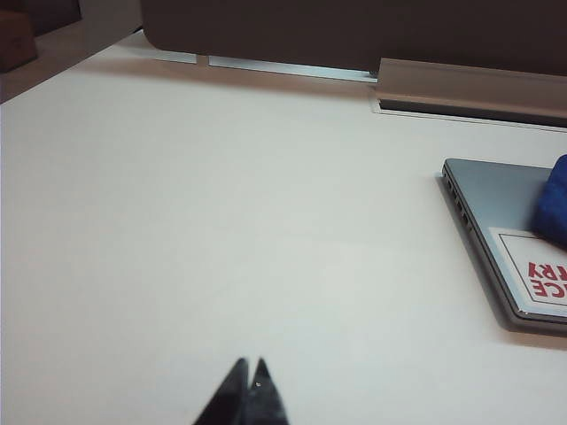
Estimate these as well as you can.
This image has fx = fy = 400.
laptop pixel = <496, 204>
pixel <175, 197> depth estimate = 384 mm.
